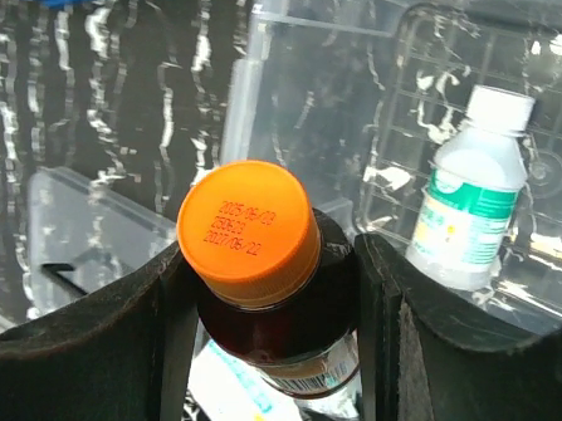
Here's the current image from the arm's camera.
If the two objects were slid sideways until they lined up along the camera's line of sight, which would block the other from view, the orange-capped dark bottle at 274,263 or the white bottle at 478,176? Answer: the orange-capped dark bottle
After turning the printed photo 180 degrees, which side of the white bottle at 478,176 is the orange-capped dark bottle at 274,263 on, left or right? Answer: right
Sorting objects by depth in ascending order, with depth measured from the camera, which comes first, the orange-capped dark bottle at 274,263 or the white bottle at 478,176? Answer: the orange-capped dark bottle
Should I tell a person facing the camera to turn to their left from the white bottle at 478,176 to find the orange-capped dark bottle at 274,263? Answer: no
